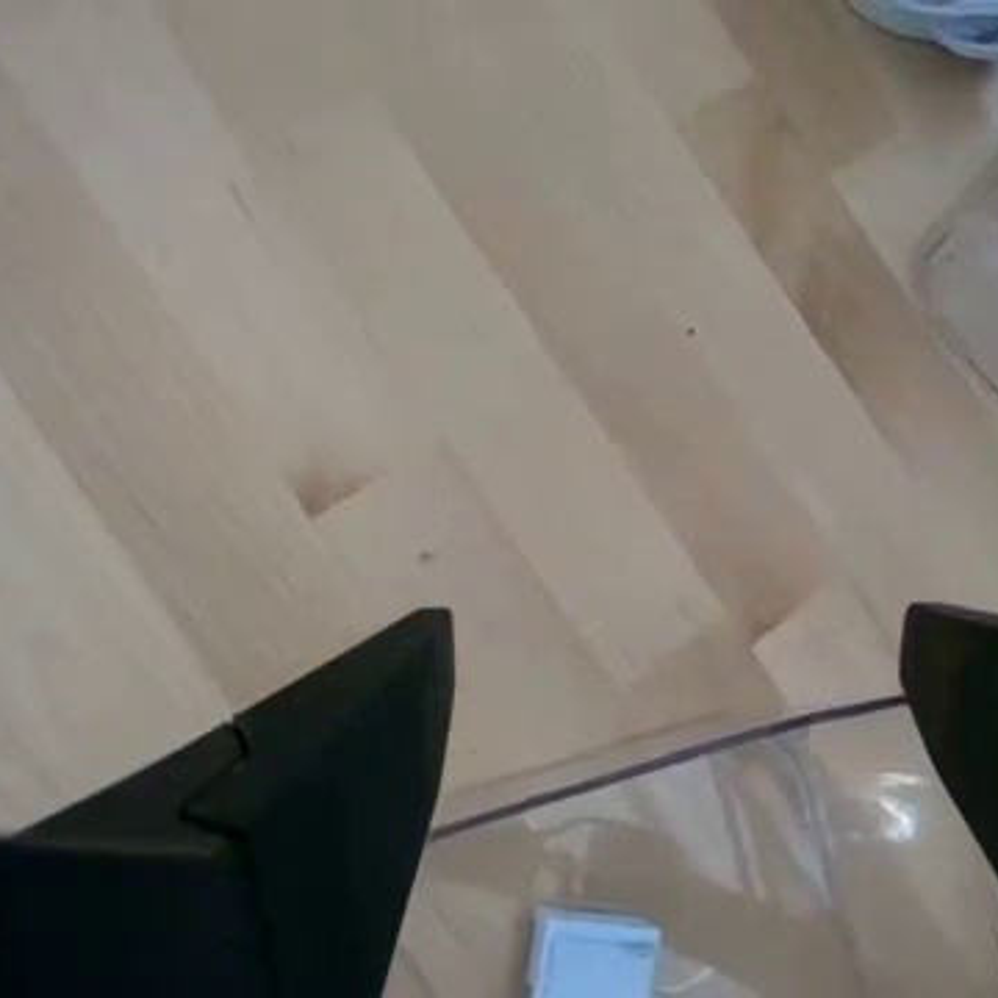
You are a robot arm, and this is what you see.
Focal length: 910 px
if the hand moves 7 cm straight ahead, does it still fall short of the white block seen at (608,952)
Yes.
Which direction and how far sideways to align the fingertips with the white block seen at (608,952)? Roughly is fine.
Left 1 cm.
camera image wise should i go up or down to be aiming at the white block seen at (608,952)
Down.
